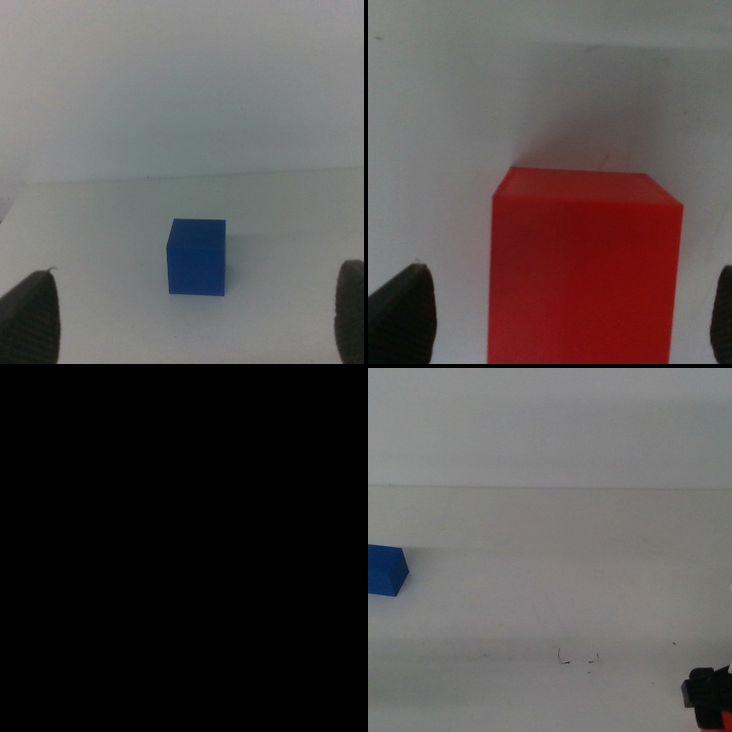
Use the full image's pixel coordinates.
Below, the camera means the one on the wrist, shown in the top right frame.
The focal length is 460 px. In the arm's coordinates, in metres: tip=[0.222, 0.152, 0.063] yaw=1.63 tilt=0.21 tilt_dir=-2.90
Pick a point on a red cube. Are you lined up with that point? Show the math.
Red cube: at (584, 268)
Going straight down, the gripper lands at: (573, 299)
Gap right in the picture ≈ 0.003 m
Gap up in the picture ≈ 0.009 m
Picture right, in the arm's axes = (cos(yaw), sin(yaw)) = (cos(1.63), sin(1.63)) = (-0.059, 0.998)
Picture up, in the arm's axes = (-sin(yaw), cos(yaw)) = (-0.998, -0.059)
Move = gap right · picture right + gap up · picture up = 0.003 · (-0.059, 0.998) + 0.009 · (-0.998, -0.059) = (-0.009, 0.002) m
Target = tip + move = (0.222, 0.152) + (-0.009, 0.002) = (0.213, 0.154) m
Length of the move = √((-0.009)² + 0.002²) = 0.009 m
Lined up (within 0.02 m)? 0.009 < 0.02, so yes
